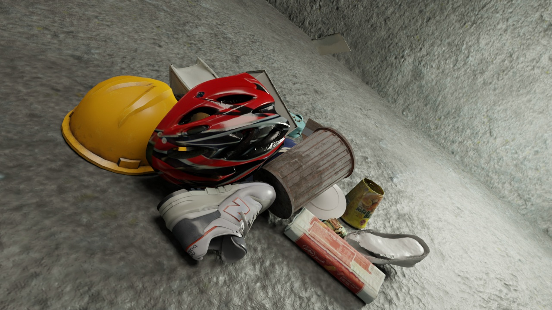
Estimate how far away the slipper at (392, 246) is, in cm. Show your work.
Edge pixels: (344, 239), (429, 249)
True size across the view ≈ 20.0 cm
Size in pixels = √((429 - 344)² + (249 - 239)²) = 86 px
Focal length ≈ 400 px
Depth = focal length · true size / size in pixels = 400 · 20.0 / 86 = 93.0 cm
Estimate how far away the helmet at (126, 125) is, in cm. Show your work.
Edge pixels: (64, 139), (153, 169)
True size across the view ≈ 17.7 cm
Size in pixels = √((153 - 64)² + (169 - 139)²) = 94 px
Depth = focal length · true size / size in pixels = 400 · 17.7 / 94 = 75.3 cm
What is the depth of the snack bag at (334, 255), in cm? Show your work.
Edge pixels: (292, 218), (378, 291)
True size across the view ≈ 23.3 cm
Size in pixels = √((378 - 292)² + (291 - 218)²) = 113 px
Depth = focal length · true size / size in pixels = 400 · 23.3 / 113 = 82.5 cm
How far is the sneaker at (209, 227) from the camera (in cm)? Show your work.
Edge pixels: (157, 210), (275, 197)
True size across the view ≈ 20.5 cm
Size in pixels = √((275 - 157)² + (210 - 197)²) = 119 px
Depth = focal length · true size / size in pixels = 400 · 20.5 / 119 = 68.9 cm
